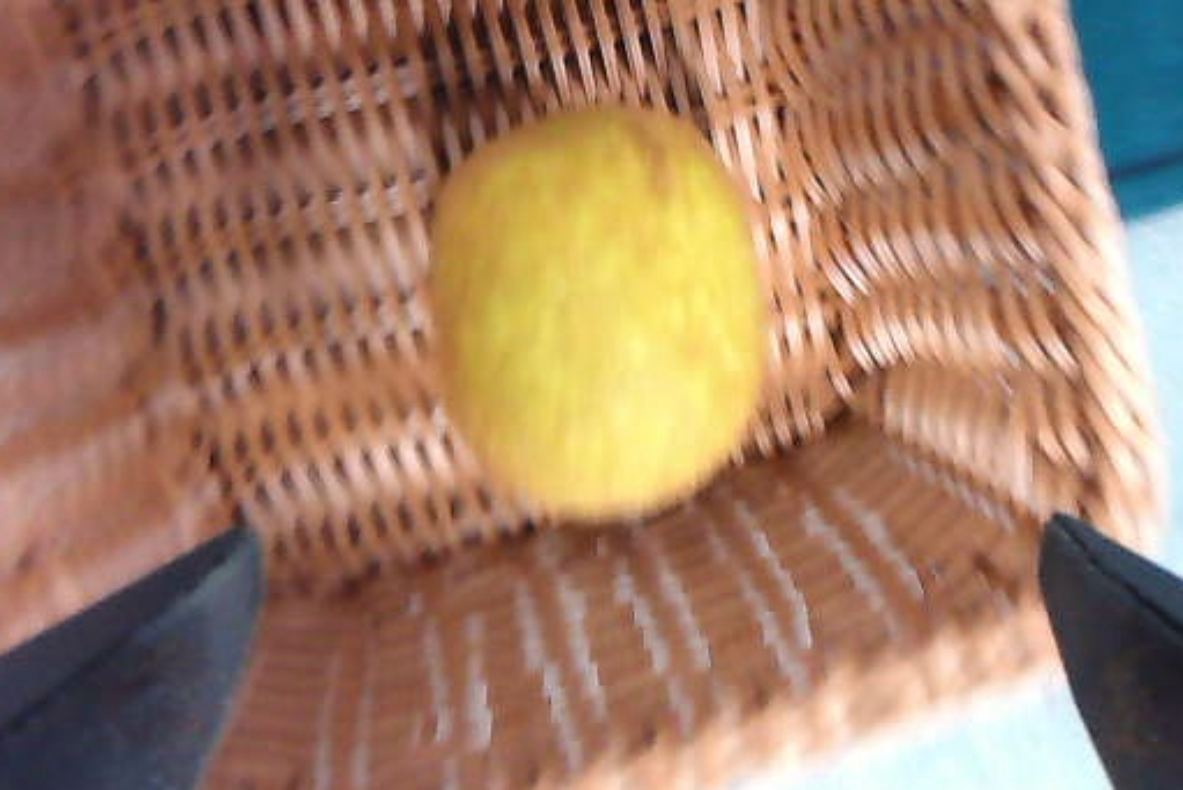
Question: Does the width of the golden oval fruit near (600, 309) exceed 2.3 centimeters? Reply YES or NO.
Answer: YES

